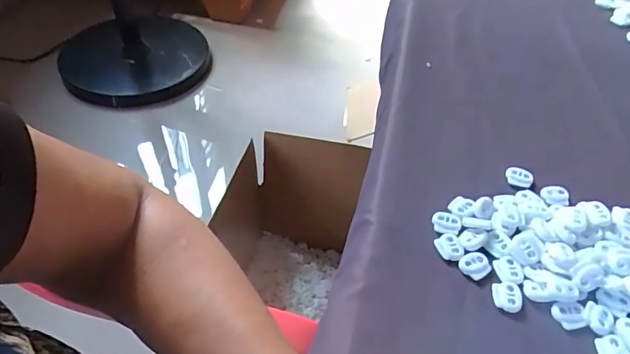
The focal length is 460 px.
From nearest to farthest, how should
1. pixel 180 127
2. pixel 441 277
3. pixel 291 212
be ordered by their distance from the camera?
pixel 441 277, pixel 291 212, pixel 180 127

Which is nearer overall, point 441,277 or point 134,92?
point 441,277

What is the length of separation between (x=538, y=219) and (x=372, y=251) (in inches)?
5.25

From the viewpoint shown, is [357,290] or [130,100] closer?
[357,290]

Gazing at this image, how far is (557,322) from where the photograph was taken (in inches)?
12.13

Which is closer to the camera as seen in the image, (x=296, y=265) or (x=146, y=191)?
(x=146, y=191)

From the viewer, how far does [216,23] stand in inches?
61.93

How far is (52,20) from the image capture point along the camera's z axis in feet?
5.256

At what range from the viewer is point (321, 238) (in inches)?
35.88

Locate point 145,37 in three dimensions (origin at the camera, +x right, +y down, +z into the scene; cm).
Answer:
(-50.5, -41.6, 136.8)

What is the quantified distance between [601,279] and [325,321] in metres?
0.193

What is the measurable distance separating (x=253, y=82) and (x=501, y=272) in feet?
4.988

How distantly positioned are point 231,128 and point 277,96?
330mm

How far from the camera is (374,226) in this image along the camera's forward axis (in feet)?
1.180

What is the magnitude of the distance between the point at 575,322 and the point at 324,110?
4.860ft

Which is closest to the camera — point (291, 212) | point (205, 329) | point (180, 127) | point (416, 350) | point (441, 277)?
point (205, 329)

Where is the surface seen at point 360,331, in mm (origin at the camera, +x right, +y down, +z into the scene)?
(30, 103, 307)

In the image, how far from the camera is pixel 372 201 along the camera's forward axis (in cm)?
37.9

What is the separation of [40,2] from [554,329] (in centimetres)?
181.2

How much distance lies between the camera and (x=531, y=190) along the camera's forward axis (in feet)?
1.277

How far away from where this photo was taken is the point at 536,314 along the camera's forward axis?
31.3 cm

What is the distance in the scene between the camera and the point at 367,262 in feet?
1.111

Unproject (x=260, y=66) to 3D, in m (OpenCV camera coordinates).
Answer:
(-0.195, -0.395, 1.647)
